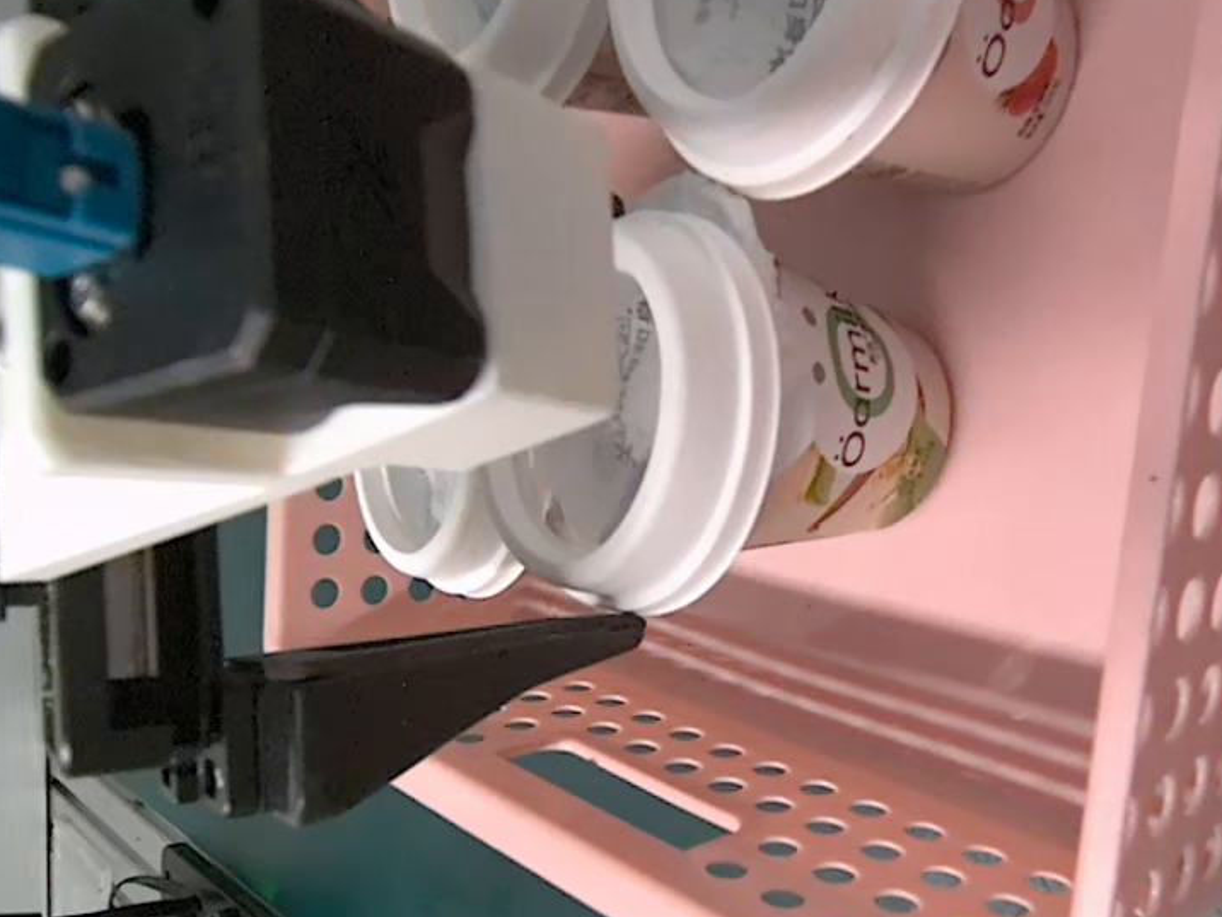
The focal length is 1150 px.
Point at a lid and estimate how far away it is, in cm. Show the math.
Location: (623, 508)
Edge pixels: (570, 588), (750, 251)
Size in pixels = sqrt((750 - 570)^2 + (588 - 251)^2) = 382 px
Actual size ≈ 6.3 cm
Depth = focal length * actual size / size in pixels = 1150 * 6.3 / 382 = 19.0 cm
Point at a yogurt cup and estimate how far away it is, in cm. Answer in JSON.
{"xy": [838, 16], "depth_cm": 18.4}
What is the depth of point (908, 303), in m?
0.27
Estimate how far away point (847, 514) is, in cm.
24.1
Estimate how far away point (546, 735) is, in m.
0.29
